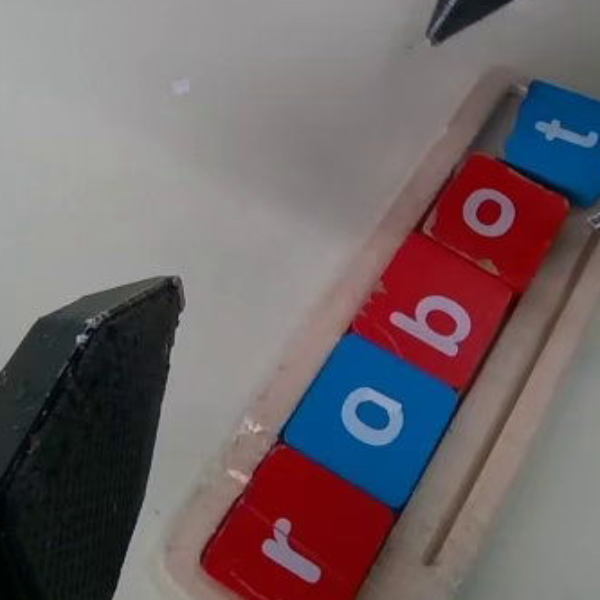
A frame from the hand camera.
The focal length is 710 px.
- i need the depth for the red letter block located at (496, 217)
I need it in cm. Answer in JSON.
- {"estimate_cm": 18.5}
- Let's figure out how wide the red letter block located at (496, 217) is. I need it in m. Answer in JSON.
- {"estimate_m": 0.031}
